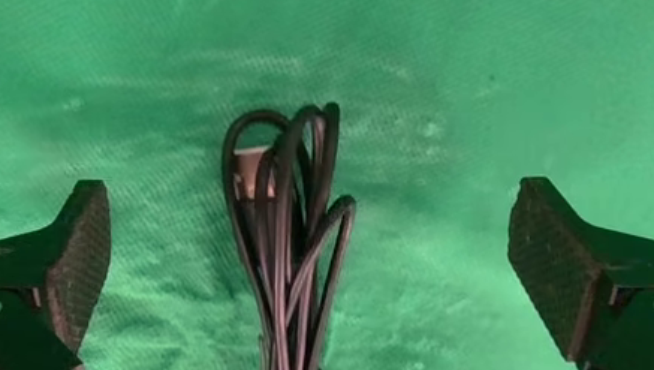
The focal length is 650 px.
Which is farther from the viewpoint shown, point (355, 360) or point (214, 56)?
point (355, 360)

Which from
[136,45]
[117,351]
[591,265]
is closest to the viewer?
[591,265]

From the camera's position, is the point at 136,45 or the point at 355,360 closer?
the point at 136,45

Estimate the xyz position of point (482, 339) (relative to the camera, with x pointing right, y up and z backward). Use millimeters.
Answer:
(45, -45, -195)

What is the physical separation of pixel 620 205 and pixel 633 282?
0.08 m

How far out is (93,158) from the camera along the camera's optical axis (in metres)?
0.16

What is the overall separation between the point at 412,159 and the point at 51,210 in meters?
0.09

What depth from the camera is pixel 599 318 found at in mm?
119

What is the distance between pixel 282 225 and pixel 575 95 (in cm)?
8.3

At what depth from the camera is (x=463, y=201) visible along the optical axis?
17.8 centimetres

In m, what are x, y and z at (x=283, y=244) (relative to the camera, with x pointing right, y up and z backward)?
(-0.011, -0.015, -0.159)

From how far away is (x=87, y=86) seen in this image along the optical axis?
149mm

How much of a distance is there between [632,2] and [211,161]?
0.365ft

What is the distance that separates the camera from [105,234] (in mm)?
140

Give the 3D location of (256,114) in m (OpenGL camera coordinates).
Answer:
(-0.017, 0.017, -0.156)

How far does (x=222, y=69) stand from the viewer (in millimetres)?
154

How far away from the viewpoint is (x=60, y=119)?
0.495ft

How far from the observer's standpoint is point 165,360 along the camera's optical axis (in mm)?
179

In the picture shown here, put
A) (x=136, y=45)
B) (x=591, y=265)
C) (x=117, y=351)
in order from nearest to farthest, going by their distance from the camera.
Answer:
(x=591, y=265) < (x=136, y=45) < (x=117, y=351)

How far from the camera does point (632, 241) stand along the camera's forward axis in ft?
0.41

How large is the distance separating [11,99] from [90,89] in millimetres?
19

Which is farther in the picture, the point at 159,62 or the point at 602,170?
the point at 602,170

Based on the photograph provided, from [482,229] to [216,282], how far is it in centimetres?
7.4
